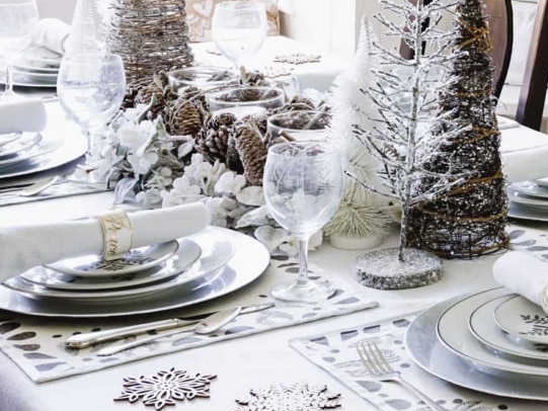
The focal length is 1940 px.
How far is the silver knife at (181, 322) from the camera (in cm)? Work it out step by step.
Edges: (65, 343), (272, 306)
Physical span parallel to the image plane ≈ 22.8 cm
Span in pixels = √((272 − 65)² + (343 − 306)²) = 210 px
Depth = focal length × physical span ÷ span in pixels = 1940 × 22.8 ÷ 210 = 210.6 cm
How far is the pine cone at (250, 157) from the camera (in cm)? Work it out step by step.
Edges: (241, 123), (261, 185)
Physical span parallel to the image plane ≈ 8.1 cm
Span in pixels = √((261 − 241)² + (185 − 123)²) = 65 px
Depth = focal length × physical span ÷ span in pixels = 1940 × 8.1 ÷ 65 = 241.8 cm
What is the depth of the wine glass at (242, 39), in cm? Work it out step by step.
Edges: (239, 0), (239, 69)
Physical span parallel to the image plane ≈ 10.8 cm
Span in pixels = 69 − 0 = 69 px
Depth = focal length × physical span ÷ span in pixels = 1940 × 10.8 ÷ 69 = 303.7 cm
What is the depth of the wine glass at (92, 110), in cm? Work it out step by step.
Edges: (91, 52), (91, 162)
Physical span parallel to the image plane ≈ 15.3 cm
Span in pixels = 162 − 52 = 110 px
Depth = focal length × physical span ÷ span in pixels = 1940 × 15.3 ÷ 110 = 269.8 cm
